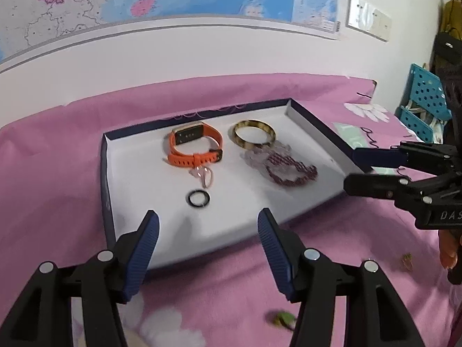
Hey, the place where the white tray seen at (141, 180) is: how would the orange watch seen at (197, 131) have to move to get there, in the camera's left/right, up/down and forward/back? -> 0.062 metres to the left / 0.060 metres down / 0.046 metres back
Does the width of the orange watch exceed 0.03 metres? -> Yes
